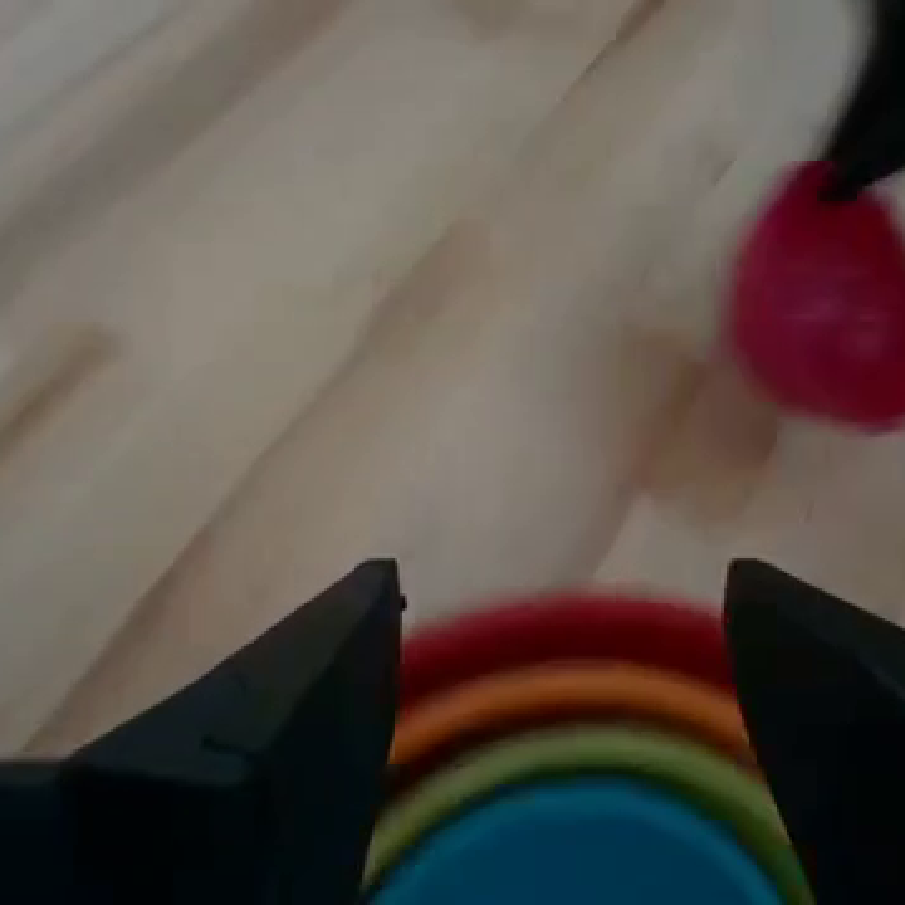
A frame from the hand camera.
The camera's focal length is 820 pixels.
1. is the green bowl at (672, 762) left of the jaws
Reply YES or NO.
NO
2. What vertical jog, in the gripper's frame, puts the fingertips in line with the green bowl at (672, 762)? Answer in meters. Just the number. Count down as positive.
0.111
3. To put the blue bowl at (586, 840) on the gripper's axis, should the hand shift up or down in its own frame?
down
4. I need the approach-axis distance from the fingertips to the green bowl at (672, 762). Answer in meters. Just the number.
0.099
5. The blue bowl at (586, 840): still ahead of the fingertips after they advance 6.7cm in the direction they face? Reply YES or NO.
YES
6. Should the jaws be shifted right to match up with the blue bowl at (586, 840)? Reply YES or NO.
YES
